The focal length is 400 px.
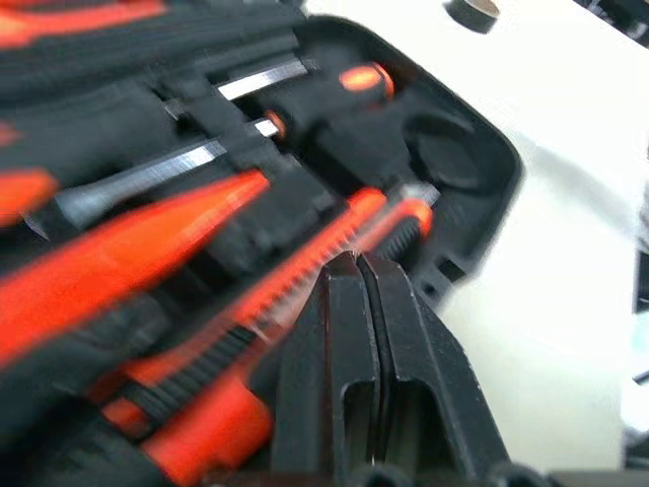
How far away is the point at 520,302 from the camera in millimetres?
179

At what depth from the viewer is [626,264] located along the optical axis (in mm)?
229

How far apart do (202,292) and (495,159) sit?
0.519 ft

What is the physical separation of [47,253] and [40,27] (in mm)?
86

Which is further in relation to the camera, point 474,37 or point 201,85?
point 474,37

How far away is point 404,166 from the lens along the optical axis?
173mm

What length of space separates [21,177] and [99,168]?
0.063 ft

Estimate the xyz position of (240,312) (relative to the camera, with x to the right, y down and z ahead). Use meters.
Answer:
(-0.023, 0.018, 0.110)

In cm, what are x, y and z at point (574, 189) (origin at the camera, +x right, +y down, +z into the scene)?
(16.3, -3.7, 25.7)

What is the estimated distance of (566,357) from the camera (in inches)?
6.70

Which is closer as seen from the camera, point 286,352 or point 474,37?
point 286,352

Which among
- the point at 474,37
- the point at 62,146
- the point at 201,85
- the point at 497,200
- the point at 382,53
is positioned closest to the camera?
the point at 62,146

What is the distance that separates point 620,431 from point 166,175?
19.5 cm

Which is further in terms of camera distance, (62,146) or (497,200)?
(497,200)

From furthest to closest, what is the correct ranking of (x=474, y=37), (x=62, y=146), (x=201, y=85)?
(x=474, y=37), (x=201, y=85), (x=62, y=146)

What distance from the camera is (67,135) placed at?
11.5 centimetres

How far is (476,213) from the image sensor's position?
0.17 m

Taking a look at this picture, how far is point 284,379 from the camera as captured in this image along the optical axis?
60 mm

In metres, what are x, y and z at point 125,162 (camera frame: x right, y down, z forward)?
(-0.061, -0.025, 0.121)

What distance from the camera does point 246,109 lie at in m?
0.16

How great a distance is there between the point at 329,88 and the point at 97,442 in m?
0.16

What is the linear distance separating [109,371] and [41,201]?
49mm

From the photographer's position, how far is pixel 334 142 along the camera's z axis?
0.547ft
